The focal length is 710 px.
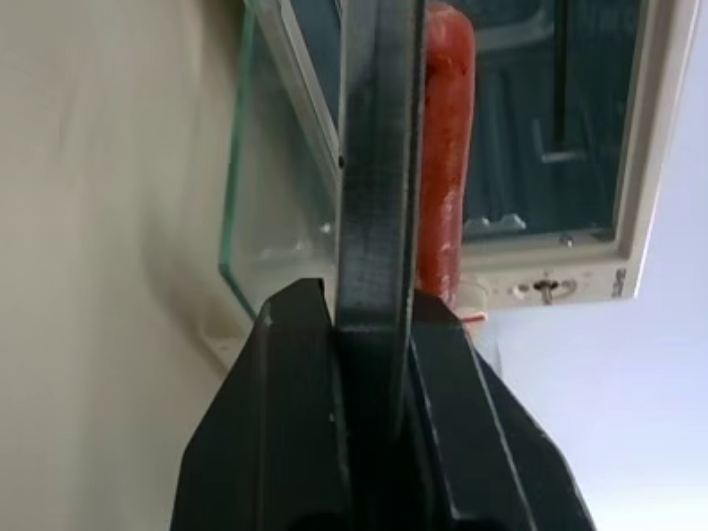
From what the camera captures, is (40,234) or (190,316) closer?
(40,234)

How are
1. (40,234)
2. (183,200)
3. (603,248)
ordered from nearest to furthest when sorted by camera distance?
1. (40,234)
2. (183,200)
3. (603,248)

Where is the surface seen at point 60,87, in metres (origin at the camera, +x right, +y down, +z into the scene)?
(-0.075, -0.046, 0.175)

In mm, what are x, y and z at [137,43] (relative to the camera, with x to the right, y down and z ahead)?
(-66, -68, 210)

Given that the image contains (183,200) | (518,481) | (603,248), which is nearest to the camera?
(518,481)

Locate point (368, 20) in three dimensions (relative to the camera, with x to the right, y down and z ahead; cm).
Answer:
(0.1, -2.2, 6.4)

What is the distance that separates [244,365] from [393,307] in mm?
17

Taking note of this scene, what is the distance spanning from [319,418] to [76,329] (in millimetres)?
132

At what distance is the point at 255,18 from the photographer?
11.06 inches

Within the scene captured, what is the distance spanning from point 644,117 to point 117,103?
29.3 cm

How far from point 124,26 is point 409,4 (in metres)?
0.17

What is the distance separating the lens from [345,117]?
2.58 inches

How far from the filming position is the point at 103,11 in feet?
0.64

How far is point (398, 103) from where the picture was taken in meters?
0.06

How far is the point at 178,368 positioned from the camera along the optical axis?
22.5 cm

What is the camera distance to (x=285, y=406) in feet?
0.21

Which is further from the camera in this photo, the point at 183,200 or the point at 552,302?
the point at 552,302

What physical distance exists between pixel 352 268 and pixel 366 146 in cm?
1.1

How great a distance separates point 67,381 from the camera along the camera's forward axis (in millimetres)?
173

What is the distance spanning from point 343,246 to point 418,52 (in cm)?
1.9

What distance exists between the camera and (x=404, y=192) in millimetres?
63

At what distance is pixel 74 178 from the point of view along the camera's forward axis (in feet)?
0.59
